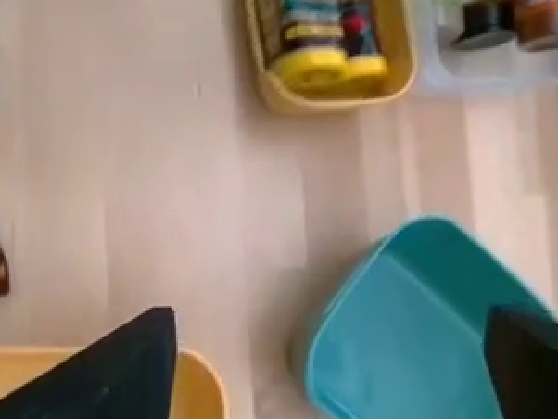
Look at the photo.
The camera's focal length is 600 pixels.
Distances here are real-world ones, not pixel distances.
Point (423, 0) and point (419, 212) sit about 15.7 cm from each other.
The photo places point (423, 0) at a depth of 44.7 cm.
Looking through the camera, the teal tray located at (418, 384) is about 44.8 cm away.
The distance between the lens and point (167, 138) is 42.0 cm.
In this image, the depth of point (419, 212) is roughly 46.8 cm.
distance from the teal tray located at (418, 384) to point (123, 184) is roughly 26.0 cm
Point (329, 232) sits 44.5 cm from the camera.
